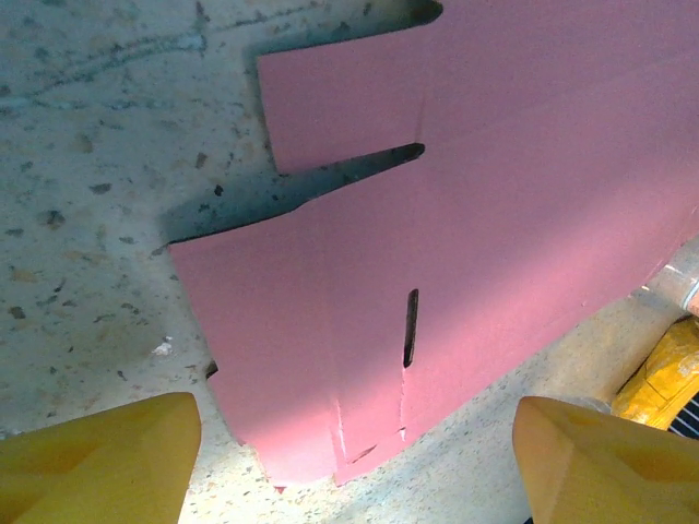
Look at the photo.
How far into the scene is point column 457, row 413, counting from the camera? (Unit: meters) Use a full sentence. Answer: From the viewpoint of this photo, point column 457, row 413 is 0.225 meters away.
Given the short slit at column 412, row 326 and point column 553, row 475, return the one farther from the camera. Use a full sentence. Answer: In this photo, of the short slit at column 412, row 326 and point column 553, row 475, the more distant one is the short slit at column 412, row 326.
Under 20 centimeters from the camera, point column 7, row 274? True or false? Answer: True
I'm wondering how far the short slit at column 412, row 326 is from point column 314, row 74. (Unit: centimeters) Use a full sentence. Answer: Measured in 3D, the distance from point column 314, row 74 to the short slit at column 412, row 326 is 9.6 centimeters.
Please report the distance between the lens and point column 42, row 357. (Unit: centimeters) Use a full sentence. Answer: Point column 42, row 357 lies at roughly 8.2 centimeters from the camera.
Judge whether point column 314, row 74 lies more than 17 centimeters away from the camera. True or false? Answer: False
